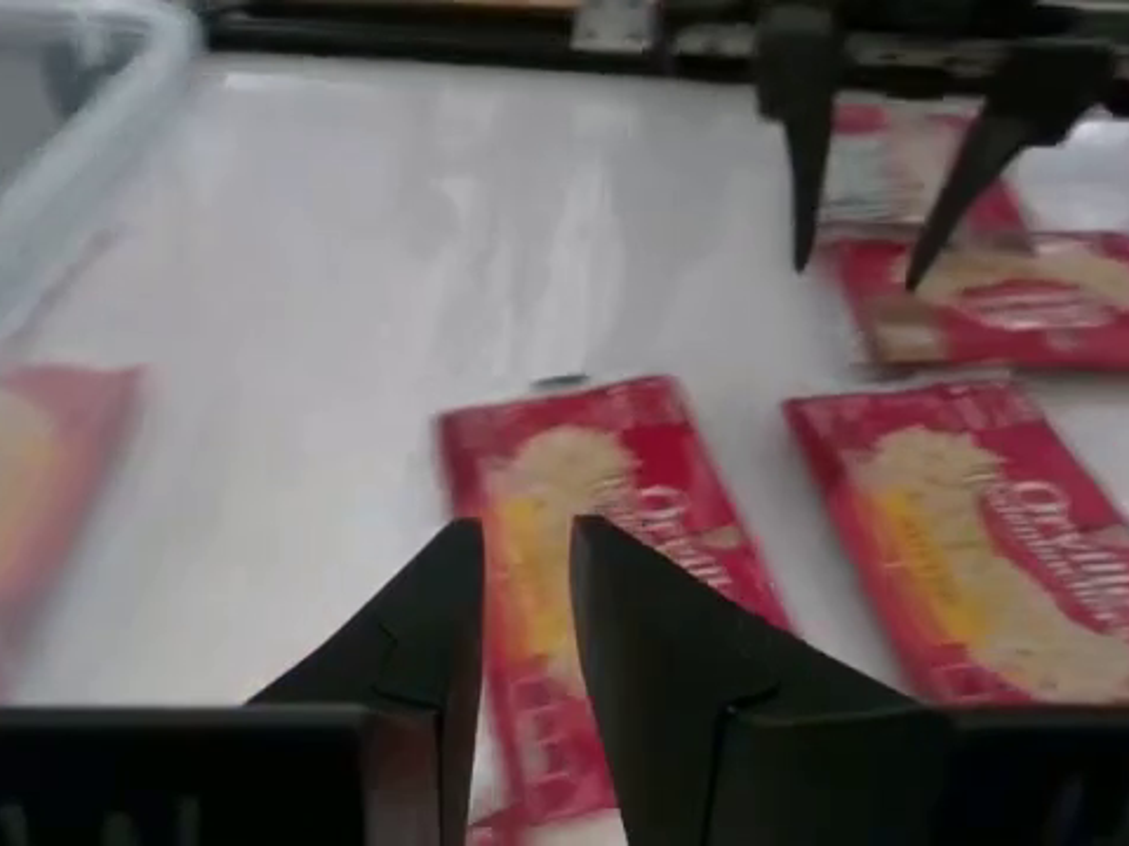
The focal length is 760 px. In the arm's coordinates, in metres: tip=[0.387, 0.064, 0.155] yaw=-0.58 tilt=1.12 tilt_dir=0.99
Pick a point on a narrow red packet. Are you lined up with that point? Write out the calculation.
Narrow red packet: pixel (1031, 607)
Spot straight below the gripper: below the picture
Error right in the picture ≈ 0.184 m
Error up in the picture ≈ 0.075 m
Picture right, in the arm's axes = (cos(yaw), sin(yaw)) = (cos(-0.58), sin(-0.58)) = (0.836, -0.548)
Picture up, in the arm's axes = (-sin(yaw), cos(yaw)) = (0.548, 0.836)
Move = error right × picture right + error up × picture up = 0.184 × (0.836, -0.548) + 0.075 × (0.548, 0.836) = (0.195, -0.038) m
Goal = tip + move = (0.387, 0.064) + (0.195, -0.038) = (0.582, 0.026) m
Length of the move = √(0.195² + (-0.038)²) = 0.199 m
Lined up (within 0.02 m)? 0.199 ≥ 0.02, so no
